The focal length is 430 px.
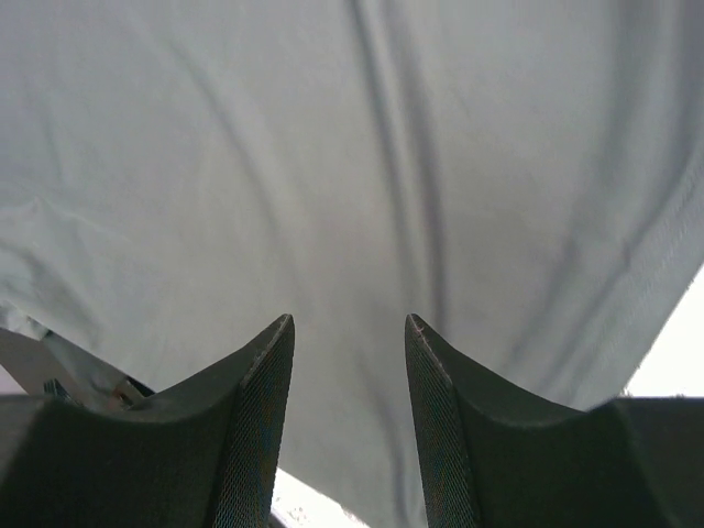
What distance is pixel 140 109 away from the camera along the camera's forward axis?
0.850ft

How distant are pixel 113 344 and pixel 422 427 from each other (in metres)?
0.279

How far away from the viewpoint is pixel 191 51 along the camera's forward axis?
9.42 inches

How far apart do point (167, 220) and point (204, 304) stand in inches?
2.26

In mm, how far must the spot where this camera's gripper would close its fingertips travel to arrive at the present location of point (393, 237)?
86

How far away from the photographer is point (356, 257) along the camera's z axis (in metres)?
0.234

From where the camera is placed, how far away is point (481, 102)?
0.196m

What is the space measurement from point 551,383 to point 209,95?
0.239 metres

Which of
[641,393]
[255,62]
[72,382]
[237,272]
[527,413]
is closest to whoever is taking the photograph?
[527,413]

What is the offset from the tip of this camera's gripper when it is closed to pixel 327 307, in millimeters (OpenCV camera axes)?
(-13, 3, 98)

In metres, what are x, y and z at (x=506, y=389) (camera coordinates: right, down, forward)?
(0.030, 0.024, 0.084)

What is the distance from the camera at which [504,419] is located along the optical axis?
6.1 cm

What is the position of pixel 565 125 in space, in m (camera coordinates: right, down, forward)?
(0.093, -0.062, 0.187)

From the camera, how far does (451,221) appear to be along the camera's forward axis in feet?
0.697

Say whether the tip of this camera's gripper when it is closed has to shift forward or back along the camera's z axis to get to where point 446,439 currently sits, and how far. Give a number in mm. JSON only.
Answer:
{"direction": "back", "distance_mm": 66}

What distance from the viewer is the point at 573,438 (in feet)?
0.136

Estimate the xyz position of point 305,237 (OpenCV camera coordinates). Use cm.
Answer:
(-2.6, -1.8, 24.2)

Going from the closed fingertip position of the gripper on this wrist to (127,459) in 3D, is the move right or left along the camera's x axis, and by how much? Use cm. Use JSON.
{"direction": "left", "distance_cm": 2.3}

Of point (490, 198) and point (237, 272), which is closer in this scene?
point (490, 198)

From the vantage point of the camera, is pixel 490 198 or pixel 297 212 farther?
pixel 297 212

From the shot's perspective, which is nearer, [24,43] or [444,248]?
[444,248]

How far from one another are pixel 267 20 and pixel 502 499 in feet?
0.776

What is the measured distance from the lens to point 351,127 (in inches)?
8.61

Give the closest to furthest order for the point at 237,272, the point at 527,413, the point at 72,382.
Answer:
1. the point at 527,413
2. the point at 237,272
3. the point at 72,382

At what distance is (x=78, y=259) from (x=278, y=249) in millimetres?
163

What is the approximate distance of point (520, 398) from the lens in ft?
0.257

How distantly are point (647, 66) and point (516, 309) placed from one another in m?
0.116
